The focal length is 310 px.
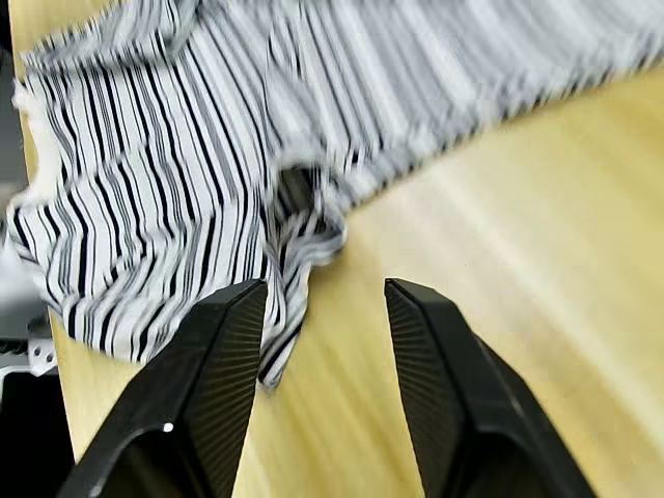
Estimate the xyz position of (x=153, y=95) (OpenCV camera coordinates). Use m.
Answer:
(-0.130, -0.125, 0.229)

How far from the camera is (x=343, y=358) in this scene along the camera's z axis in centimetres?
14.6

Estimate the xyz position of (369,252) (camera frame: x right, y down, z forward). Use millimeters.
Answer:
(19, -7, 157)

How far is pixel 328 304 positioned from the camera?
6.13 inches

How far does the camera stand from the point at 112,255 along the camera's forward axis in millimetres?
187

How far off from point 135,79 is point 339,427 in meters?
0.282

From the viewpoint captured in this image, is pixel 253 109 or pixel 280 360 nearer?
pixel 280 360

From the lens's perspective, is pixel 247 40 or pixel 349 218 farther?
pixel 247 40

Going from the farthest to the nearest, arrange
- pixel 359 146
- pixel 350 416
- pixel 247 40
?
pixel 247 40 > pixel 359 146 > pixel 350 416

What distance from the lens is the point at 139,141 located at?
21.8cm

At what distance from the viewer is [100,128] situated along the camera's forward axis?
0.762 feet

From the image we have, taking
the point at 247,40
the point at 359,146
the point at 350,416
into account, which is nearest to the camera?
the point at 350,416

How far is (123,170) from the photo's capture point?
0.676 feet

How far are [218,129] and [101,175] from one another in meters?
0.081

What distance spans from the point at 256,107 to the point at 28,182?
0.198m

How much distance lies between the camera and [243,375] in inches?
3.03

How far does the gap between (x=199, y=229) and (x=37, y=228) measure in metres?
0.111

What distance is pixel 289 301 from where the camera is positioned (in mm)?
154

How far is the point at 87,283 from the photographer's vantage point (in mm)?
179

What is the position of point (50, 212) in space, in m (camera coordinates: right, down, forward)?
(-0.178, -0.035, 0.198)

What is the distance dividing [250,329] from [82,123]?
253mm

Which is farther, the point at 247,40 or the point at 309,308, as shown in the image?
the point at 247,40

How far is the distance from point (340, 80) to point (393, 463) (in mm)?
202
